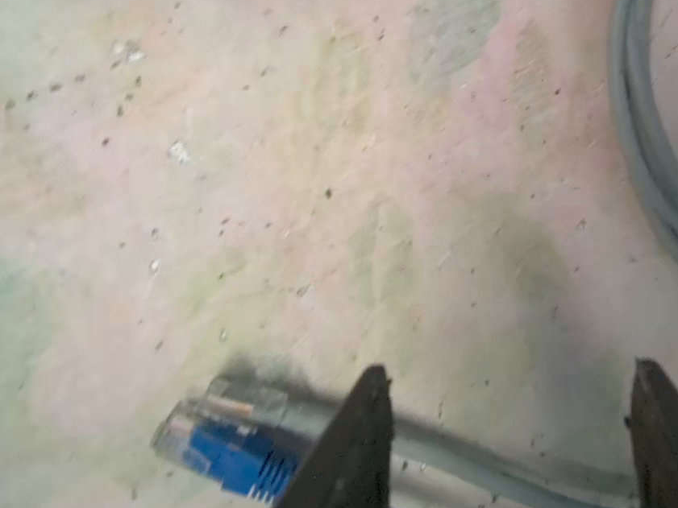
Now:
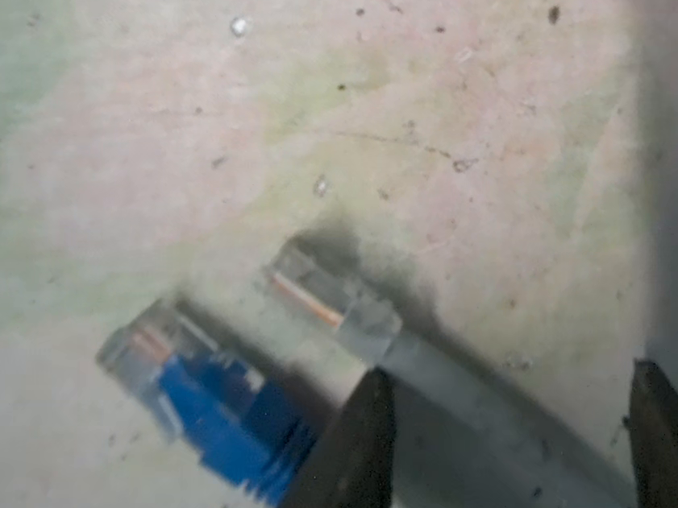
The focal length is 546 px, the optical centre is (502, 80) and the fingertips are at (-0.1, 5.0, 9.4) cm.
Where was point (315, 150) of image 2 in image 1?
[215, 316]
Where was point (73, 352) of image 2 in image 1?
[94, 496]
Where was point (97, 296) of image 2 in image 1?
[102, 455]
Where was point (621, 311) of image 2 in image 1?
[418, 336]
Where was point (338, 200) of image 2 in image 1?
[235, 339]
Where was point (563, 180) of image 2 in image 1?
[361, 277]
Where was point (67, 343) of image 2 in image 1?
[88, 492]
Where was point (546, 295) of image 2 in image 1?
[372, 345]
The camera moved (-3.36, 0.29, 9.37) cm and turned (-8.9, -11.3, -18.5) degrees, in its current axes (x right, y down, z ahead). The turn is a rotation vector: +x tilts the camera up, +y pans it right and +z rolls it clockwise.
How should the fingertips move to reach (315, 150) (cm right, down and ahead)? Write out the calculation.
Same point in image 1: (215, 316)
Lens distortion: small, but non-square pixels can throw off triangulation
Depth by eye ~ 9.2 cm
Right of the camera = (x - centre x) * depth / focal length = (315 - 502) * 9.2 / 546 = -3.2 cm
Down from the camera = (y - centre y) * depth / focal length = (150 - 80) * 9.2 / 546 = 1.2 cm
Offset = (right, down, depth) - fingertips = (-3.2, 1.2, 9.2) - (-0.1, 5.0, 9.4) = (-3.1, -3.8, -0.2) cm
Is that point where the fingertips would close? no
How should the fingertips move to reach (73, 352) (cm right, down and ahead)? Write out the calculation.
Same point in image 1: (94, 496)
Lens distortion: small, but non-square pixels can throw off triangulation
Depth by eye ~ 9.1 cm
Right of the camera ~ -7.2 cm
Down from the camera ~ 4.3 cm
Offset = (right, down, depth) - fingertips = (-7.2, 4.3, 9.1) - (-0.1, 5.0, 9.4) = (-7.1, -0.7, -0.3) cm
Is that point where the fingertips would close? no
